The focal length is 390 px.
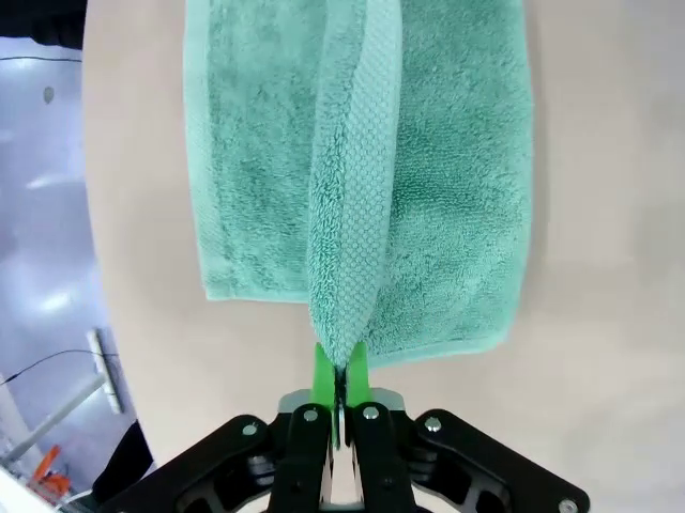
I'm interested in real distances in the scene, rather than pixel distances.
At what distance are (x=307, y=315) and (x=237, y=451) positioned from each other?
0.146 m

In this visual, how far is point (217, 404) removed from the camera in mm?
281

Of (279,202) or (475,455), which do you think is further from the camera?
(279,202)

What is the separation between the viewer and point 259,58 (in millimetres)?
190

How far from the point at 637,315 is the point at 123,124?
355mm

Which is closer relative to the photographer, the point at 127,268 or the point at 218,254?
the point at 218,254

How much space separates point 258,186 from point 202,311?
0.100 metres

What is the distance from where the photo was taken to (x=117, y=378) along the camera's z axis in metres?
1.654

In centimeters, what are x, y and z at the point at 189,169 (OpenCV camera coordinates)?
(-9.3, -5.8, 22.2)

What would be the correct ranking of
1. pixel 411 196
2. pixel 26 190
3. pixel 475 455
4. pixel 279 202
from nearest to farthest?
1. pixel 475 455
2. pixel 411 196
3. pixel 279 202
4. pixel 26 190

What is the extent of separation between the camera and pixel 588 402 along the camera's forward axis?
213 millimetres

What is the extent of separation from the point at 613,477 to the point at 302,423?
0.299m

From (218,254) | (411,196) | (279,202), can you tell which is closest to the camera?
(411,196)

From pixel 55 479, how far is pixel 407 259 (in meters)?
3.315

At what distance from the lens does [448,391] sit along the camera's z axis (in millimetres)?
231

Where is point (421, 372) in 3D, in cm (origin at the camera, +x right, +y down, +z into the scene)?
(5.0, 6.8, 23.1)

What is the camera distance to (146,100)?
8.46 inches

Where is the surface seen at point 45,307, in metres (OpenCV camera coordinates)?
(-1.577, 0.234, 1.638)

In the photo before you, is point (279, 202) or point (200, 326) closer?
point (279, 202)

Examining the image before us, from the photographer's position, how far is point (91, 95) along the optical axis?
0.222m

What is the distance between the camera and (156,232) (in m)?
0.243

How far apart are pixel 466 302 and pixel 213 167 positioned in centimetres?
16.2

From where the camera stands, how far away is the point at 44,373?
1.855 metres
